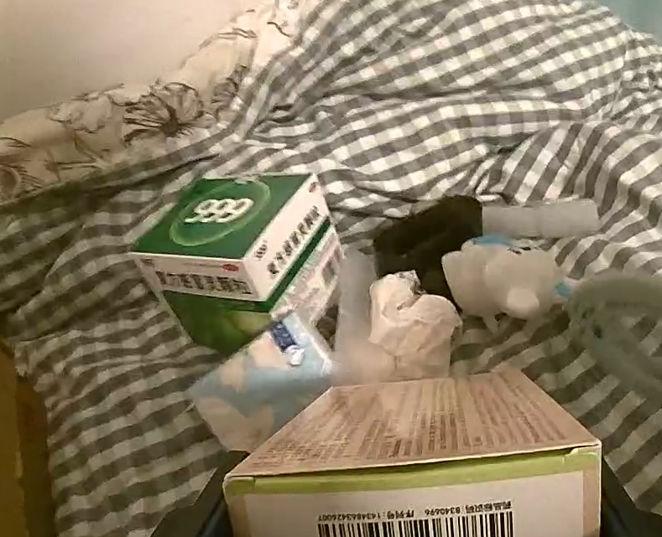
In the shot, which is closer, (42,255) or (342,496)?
(342,496)

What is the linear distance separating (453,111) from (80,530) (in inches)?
14.53

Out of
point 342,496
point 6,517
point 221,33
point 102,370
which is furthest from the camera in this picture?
point 221,33

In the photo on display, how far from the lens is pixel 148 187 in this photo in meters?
0.400

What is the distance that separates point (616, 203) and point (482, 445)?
266 mm

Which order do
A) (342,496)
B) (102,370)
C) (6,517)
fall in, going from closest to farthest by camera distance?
1. (342,496)
2. (6,517)
3. (102,370)

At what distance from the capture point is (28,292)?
360mm

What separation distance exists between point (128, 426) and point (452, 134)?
295mm

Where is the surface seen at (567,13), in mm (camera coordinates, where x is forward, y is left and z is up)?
(383, -197, 233)

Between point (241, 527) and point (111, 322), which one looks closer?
point (241, 527)

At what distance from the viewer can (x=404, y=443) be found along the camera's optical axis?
0.094 meters

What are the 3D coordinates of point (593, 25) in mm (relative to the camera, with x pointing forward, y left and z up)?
(368, -214, 217)

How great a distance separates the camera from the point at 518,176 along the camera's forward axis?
0.357m

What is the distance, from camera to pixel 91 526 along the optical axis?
24.3 cm

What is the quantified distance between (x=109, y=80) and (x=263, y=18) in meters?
0.139

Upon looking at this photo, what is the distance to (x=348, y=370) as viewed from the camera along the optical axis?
9.95 inches

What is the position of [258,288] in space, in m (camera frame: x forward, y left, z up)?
(0.260, 0.037, -0.010)

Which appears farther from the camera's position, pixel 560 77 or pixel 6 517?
pixel 560 77

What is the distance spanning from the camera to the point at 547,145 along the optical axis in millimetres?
349

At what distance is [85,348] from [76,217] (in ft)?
0.344

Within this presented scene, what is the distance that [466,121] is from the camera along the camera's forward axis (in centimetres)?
36.2

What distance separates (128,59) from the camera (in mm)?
395

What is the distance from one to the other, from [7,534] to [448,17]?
1.453 feet
